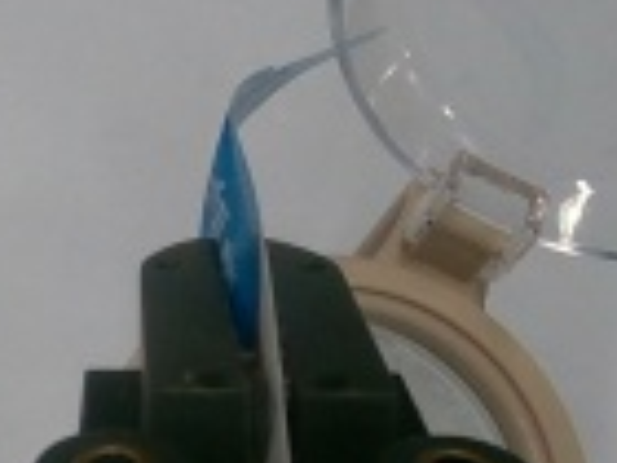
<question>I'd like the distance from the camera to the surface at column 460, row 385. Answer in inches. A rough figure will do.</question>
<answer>6 inches</answer>
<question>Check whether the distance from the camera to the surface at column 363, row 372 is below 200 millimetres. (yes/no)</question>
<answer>yes</answer>
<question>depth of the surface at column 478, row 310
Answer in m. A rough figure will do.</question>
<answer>0.16 metres</answer>
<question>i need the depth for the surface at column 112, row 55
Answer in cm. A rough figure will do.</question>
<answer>28 centimetres</answer>
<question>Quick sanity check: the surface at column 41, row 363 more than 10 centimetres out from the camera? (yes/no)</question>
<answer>yes</answer>
